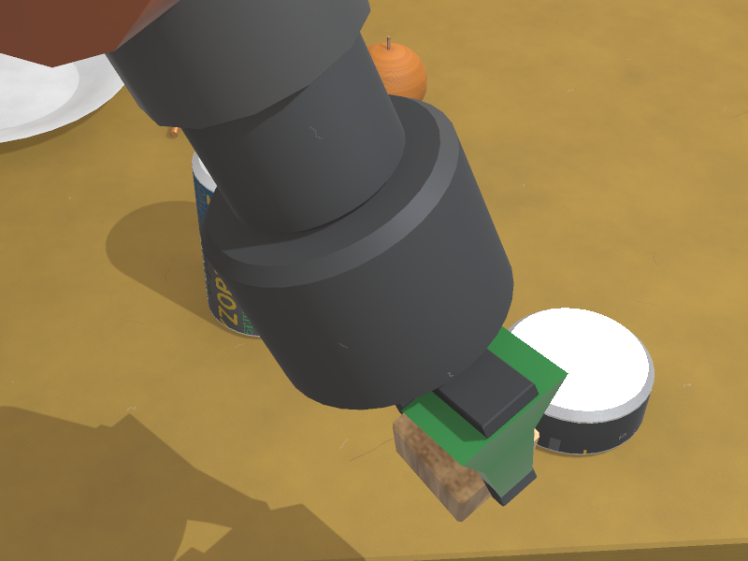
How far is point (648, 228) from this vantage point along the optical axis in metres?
0.710

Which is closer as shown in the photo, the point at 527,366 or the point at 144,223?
the point at 527,366

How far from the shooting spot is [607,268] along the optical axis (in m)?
0.679

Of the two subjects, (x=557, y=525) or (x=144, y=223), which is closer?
(x=557, y=525)

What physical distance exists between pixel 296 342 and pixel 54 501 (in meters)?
0.288

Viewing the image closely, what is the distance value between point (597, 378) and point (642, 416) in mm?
36

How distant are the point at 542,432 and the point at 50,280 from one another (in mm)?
321

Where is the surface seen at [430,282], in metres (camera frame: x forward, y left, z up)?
(0.292, -0.016, -0.001)

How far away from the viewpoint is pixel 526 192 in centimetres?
73.7

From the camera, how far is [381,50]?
0.770 meters

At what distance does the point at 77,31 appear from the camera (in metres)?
0.217

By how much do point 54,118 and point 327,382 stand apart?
1.750ft

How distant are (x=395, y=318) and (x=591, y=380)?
0.290 m

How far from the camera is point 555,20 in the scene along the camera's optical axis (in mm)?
923

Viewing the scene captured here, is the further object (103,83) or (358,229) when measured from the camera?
(103,83)

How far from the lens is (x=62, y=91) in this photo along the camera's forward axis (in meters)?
0.813

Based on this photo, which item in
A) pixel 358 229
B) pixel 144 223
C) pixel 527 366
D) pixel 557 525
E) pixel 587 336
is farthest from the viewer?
pixel 144 223

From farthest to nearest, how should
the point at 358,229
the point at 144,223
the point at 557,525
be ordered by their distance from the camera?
the point at 144,223 > the point at 557,525 > the point at 358,229

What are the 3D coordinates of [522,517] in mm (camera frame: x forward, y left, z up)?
(535, -75, -121)

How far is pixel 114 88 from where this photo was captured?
0.787 meters

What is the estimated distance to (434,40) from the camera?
0.892 m

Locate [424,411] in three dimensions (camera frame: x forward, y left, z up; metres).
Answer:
(0.323, -0.015, -0.040)

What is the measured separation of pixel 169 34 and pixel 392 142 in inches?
2.90
